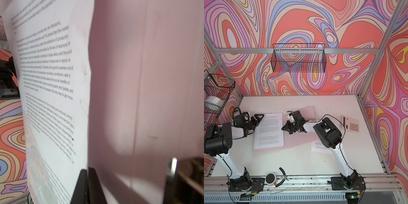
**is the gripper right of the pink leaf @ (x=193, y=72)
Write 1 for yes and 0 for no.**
0

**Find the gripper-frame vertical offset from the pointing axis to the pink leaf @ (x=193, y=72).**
7.4cm up

